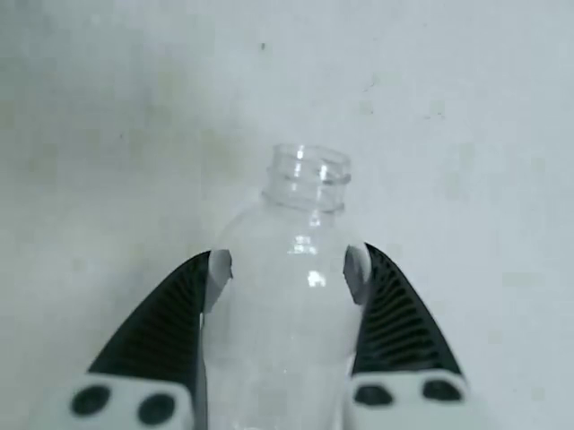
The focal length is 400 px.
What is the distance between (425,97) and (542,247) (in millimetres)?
91

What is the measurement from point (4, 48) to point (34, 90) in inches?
0.69

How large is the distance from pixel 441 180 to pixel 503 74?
51mm

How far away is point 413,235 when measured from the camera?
0.18 metres

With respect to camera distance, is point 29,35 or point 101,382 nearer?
point 101,382

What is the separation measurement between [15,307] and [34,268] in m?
0.02

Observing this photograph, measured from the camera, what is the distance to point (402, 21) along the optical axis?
0.534ft

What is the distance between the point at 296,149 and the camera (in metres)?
0.17

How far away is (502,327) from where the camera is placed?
197mm

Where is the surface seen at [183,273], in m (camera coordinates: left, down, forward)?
(0.033, 0.017, 0.117)

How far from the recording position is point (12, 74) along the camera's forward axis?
148 mm

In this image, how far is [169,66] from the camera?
0.15 m

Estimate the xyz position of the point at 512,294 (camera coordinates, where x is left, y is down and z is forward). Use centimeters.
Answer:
(-10.2, 3.8, 19.3)

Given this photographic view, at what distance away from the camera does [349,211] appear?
0.17 meters

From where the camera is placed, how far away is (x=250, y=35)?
0.513 ft

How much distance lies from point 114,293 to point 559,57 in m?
0.21

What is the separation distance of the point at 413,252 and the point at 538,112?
8.1 centimetres

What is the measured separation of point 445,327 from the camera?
7.57 inches

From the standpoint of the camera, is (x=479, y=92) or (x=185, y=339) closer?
(x=185, y=339)

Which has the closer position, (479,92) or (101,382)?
(101,382)

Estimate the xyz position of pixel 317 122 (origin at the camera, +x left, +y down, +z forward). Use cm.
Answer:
(-0.8, -3.8, 16.5)
